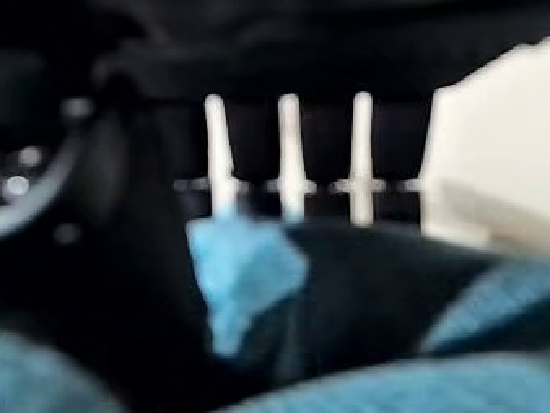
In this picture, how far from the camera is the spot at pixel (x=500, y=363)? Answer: Maybe 6.4 centimetres.
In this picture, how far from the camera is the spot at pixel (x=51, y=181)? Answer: Maybe 6.7 centimetres.
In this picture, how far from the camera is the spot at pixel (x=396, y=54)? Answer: Maybe 7.2 centimetres.
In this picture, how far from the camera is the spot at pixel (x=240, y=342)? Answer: Maybe 10.9 centimetres.
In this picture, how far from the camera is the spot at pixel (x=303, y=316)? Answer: Maybe 10.8 centimetres.
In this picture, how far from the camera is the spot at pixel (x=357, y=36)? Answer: Maybe 6.5 centimetres.
